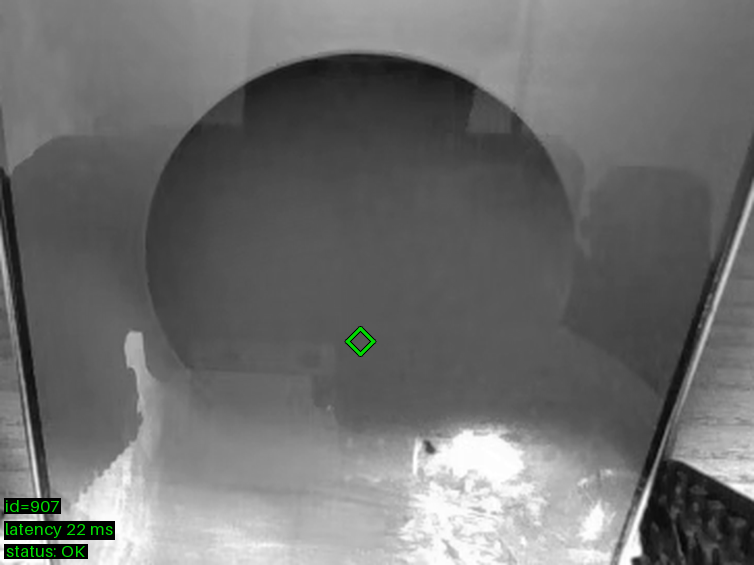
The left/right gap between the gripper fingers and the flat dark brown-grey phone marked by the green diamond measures 0.5 cm to the right.
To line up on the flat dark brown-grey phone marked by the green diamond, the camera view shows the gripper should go up.
